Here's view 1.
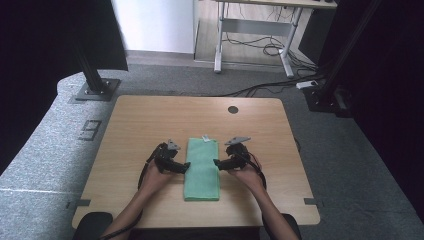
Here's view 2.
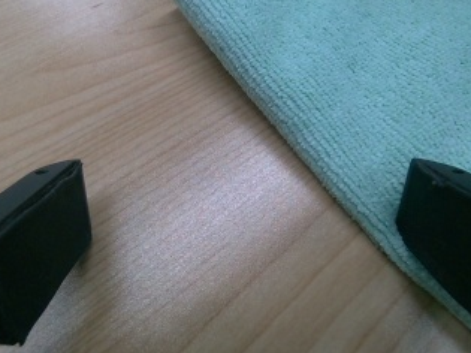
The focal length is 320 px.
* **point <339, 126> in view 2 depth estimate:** 9.9 cm.
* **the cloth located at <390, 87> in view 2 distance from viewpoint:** 10.8 cm.
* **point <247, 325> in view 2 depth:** 8.7 cm.
